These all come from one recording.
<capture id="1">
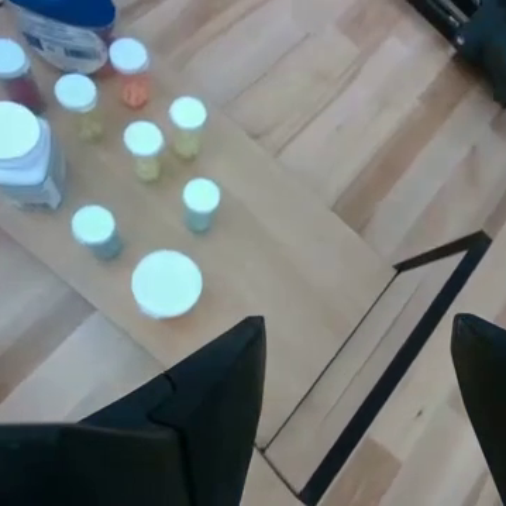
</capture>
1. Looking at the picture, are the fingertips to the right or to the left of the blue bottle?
right
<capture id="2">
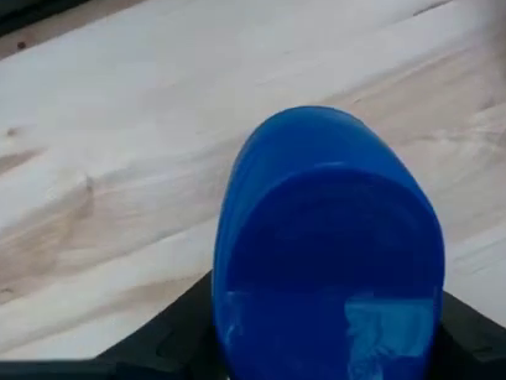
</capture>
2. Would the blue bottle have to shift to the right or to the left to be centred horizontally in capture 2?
left
